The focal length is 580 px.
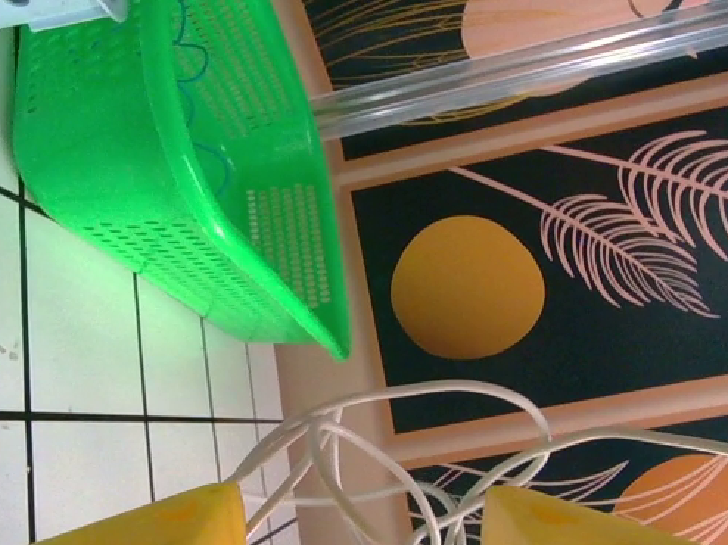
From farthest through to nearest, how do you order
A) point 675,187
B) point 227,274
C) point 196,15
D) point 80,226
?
point 675,187, point 196,15, point 227,274, point 80,226

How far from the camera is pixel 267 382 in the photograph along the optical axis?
23.21 inches

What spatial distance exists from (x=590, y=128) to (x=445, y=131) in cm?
17.6

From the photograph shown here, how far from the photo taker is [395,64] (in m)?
0.715

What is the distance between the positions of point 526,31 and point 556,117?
10.9 centimetres

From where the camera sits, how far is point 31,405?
0.245 m

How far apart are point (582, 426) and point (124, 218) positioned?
1.805ft

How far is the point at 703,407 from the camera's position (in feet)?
2.060

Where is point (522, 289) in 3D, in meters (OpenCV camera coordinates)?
(0.187, 0.021, 0.692)

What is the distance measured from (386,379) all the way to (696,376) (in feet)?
1.121

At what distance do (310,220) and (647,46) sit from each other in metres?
0.472

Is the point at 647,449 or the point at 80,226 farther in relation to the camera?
the point at 647,449

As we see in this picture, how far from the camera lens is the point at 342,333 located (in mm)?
535

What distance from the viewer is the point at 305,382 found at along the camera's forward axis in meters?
0.692

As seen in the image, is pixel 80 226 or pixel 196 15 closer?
pixel 80 226

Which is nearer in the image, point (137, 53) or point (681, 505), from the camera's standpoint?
point (137, 53)

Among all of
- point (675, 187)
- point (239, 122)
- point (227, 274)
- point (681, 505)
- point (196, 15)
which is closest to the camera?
point (227, 274)

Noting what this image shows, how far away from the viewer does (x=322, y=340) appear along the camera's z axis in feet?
1.397

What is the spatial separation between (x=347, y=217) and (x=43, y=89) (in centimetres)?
50.3

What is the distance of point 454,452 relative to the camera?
0.655 meters

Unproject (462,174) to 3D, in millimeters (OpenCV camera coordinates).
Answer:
(122, -122, 740)

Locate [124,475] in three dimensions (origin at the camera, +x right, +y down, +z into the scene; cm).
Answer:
(-12.8, 10.8, 30.3)

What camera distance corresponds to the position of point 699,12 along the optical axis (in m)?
0.705
